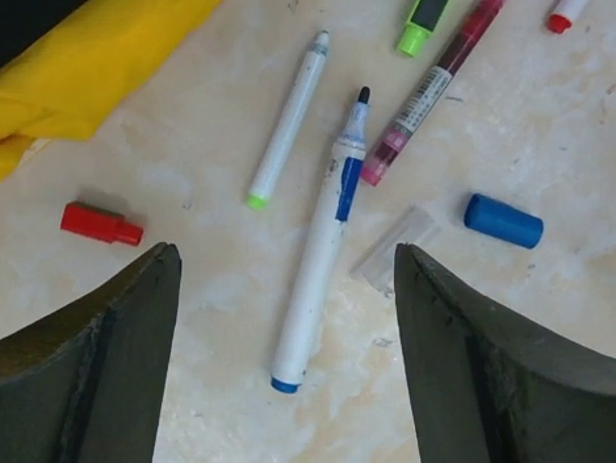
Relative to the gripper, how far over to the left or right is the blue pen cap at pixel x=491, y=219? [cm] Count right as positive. 8.8
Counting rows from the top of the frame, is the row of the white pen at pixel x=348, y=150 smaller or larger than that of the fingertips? smaller
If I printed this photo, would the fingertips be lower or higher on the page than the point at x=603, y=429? higher
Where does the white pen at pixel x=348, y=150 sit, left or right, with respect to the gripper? right
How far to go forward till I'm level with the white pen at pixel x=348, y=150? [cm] 8.6
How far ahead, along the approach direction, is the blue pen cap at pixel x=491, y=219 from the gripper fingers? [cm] 6.6
